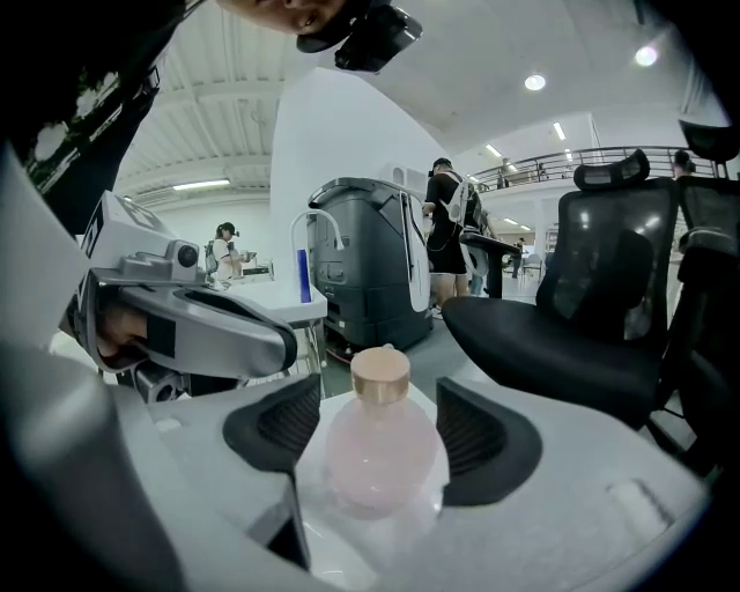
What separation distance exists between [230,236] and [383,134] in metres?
2.517

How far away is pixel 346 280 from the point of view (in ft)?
3.023

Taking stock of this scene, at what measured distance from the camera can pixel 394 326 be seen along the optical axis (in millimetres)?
1012

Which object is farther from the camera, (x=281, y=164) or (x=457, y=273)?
(x=457, y=273)

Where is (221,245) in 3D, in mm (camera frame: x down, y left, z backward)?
(-559, 1846, -1681)

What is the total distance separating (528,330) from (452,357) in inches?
32.46

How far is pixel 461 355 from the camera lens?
42.27 inches

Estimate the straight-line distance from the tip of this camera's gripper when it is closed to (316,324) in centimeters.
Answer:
49.1

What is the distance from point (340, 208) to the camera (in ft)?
2.940

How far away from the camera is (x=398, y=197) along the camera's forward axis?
35.79 inches

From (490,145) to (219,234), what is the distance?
26.736 feet

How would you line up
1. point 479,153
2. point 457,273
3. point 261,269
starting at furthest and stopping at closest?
1. point 479,153
2. point 261,269
3. point 457,273

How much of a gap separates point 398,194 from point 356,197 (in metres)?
0.251

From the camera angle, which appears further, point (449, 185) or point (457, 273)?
point (457, 273)

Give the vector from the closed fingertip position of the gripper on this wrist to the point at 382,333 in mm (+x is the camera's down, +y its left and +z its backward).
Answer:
(180, -51, -853)

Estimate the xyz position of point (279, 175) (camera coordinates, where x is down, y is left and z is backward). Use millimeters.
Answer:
(-793, 644, -971)

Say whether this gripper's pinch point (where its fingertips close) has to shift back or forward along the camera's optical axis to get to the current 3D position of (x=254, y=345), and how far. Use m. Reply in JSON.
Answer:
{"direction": "back", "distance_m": 0.031}

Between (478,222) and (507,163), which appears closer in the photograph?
(478,222)

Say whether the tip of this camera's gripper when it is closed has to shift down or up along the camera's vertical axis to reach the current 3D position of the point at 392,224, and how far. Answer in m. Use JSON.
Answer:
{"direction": "up", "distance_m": 0.419}

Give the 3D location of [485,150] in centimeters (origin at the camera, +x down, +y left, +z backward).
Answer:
(-540.2, -423.4, -492.7)

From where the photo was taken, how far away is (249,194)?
128.64 inches

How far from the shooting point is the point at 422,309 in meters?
1.166

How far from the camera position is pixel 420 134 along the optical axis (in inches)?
92.95

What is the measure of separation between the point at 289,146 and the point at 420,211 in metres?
1.036

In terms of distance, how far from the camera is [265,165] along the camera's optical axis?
2.427 metres

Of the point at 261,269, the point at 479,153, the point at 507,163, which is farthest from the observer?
the point at 479,153

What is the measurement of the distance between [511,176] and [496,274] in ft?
20.021
